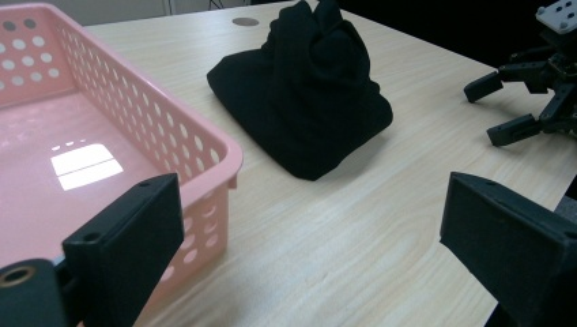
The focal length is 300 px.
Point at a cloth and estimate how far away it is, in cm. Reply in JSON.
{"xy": [306, 102], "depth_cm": 22.4}
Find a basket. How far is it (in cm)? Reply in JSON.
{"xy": [204, 136], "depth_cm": 15.9}
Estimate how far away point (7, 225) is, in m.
0.196
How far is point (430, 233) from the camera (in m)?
0.221
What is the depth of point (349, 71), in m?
0.219
